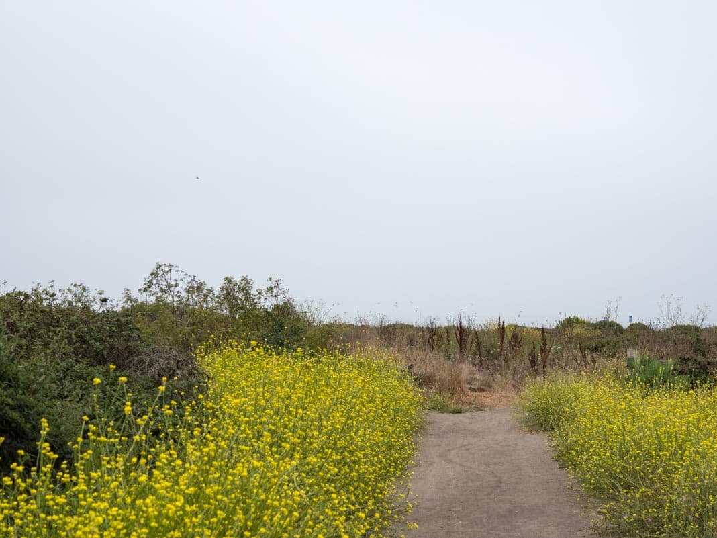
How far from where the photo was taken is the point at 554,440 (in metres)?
9.92

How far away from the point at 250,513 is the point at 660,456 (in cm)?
481

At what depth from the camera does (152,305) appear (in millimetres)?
15405

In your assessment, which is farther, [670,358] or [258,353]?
[670,358]

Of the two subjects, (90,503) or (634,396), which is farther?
(634,396)

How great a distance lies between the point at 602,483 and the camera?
7.01 meters

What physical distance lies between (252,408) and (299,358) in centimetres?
608

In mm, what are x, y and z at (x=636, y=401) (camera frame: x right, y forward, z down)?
(3385, 8375, 1618)

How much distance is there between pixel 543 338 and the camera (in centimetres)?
1744

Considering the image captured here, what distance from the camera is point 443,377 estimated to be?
52.3ft

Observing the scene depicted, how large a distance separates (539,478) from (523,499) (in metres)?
0.97

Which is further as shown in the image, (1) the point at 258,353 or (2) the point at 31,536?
(1) the point at 258,353

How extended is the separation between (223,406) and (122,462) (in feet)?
7.05

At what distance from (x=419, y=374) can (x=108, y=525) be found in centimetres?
1273

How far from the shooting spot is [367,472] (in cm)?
609

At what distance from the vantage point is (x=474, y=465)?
29.3 ft

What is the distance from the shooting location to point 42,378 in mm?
6125

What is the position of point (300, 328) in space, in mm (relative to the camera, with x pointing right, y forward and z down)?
(-1305, 15609, 1347)

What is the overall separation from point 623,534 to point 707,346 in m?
15.2

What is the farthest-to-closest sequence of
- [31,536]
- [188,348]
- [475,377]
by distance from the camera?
[475,377], [188,348], [31,536]

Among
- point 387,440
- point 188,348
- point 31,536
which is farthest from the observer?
point 188,348

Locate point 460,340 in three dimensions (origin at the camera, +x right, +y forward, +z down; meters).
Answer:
(2.82, 19.02, 1.98)

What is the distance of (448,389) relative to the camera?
51.5 ft
